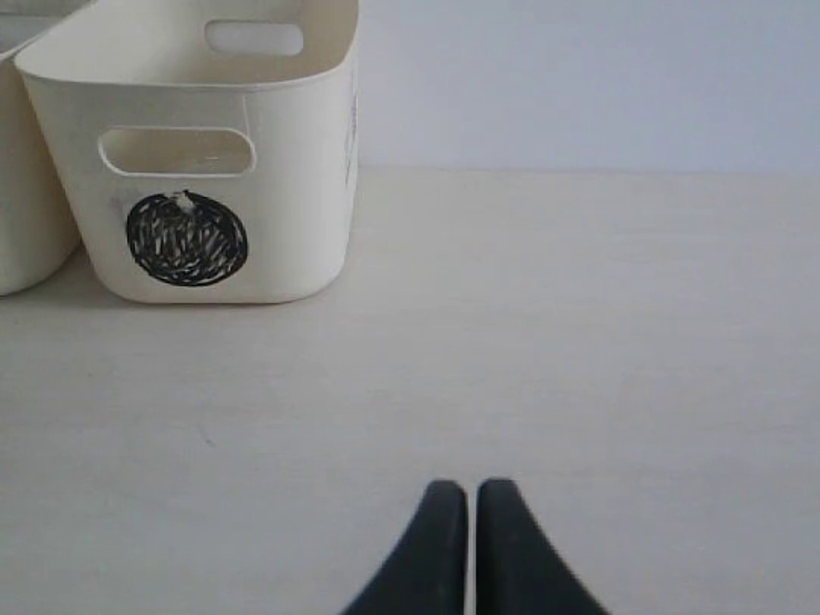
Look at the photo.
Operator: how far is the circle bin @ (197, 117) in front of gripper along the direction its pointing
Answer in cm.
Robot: The gripper's remaining advance to be level with the circle bin @ (197, 117) is 30.6cm.
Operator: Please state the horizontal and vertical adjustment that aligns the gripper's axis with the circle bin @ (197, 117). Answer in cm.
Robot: The alignment correction needed for the circle bin @ (197, 117) in the gripper's own frame is 14.4cm left and 4.0cm up.
